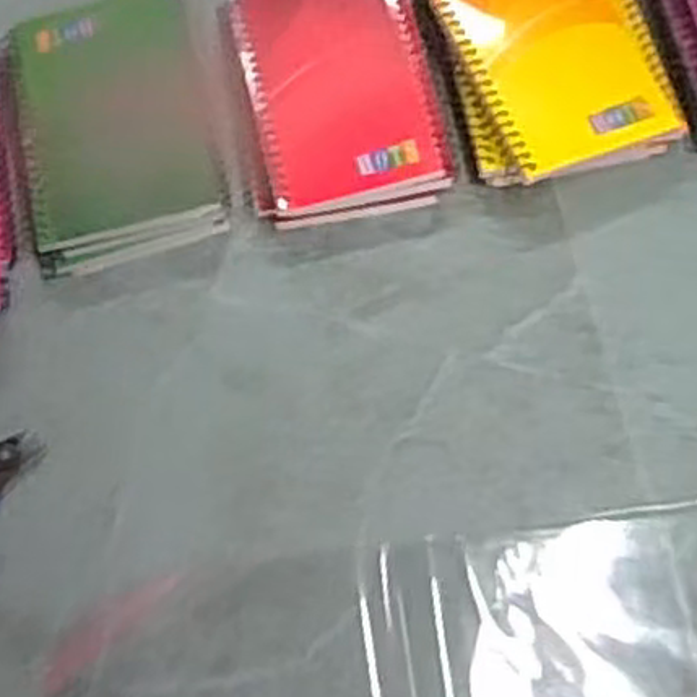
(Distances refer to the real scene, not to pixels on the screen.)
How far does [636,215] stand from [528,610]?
0.20 metres

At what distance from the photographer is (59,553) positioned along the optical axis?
0.51 meters

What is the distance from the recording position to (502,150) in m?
0.55

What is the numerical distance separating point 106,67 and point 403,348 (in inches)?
8.26

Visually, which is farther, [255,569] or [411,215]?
[411,215]

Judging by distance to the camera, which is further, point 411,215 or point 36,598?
point 411,215

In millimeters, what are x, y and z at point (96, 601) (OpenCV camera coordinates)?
(-111, 112, 505)

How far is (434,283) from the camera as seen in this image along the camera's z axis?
553mm

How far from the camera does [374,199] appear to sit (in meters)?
0.55

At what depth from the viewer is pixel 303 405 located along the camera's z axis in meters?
0.53

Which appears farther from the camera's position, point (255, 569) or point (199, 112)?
point (199, 112)

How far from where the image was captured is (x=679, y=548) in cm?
50.6

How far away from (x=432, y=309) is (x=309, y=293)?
6.0 cm

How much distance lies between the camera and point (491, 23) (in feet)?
1.86

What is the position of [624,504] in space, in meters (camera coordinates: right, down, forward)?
(0.121, 0.068, 0.516)

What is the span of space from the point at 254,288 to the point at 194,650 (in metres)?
0.17

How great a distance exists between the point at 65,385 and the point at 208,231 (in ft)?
0.34

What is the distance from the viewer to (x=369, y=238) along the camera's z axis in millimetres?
559

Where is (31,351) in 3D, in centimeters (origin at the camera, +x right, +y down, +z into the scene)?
(-15.2, 0.2, 54.3)

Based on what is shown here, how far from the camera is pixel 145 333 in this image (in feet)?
1.80

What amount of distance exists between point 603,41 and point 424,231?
0.421 feet
